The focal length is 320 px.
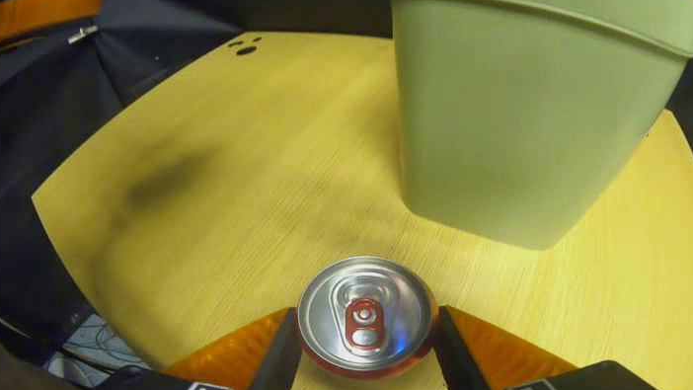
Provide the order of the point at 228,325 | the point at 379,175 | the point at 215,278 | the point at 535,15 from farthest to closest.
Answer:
1. the point at 379,175
2. the point at 215,278
3. the point at 228,325
4. the point at 535,15

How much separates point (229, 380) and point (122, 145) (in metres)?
0.553

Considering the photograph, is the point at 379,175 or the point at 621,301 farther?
the point at 379,175

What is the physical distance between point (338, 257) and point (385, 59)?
0.435 meters

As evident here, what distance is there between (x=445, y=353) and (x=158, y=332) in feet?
0.886

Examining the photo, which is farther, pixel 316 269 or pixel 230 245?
pixel 230 245

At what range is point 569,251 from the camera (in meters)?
0.244

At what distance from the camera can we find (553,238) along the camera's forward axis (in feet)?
0.761

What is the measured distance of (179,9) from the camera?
0.665 meters

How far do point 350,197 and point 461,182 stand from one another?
0.123 metres

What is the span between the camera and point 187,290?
271 mm

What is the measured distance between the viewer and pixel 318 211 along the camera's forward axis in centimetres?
31.9

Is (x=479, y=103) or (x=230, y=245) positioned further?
(x=230, y=245)

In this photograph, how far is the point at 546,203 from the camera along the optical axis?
20.6cm

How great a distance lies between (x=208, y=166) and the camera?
39.0 cm

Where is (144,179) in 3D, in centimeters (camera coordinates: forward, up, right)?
(39.1, 2.3, -29.3)

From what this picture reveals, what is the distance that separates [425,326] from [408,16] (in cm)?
18.3

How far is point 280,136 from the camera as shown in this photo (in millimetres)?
411

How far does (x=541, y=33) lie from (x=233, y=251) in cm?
31.7

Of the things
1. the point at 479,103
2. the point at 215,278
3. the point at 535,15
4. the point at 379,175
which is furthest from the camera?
the point at 379,175

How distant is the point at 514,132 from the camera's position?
177 millimetres

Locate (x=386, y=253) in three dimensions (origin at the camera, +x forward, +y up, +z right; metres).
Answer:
(0.277, -0.059, 0.035)

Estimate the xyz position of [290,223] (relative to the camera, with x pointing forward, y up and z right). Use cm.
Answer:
(31.2, -3.3, -5.6)
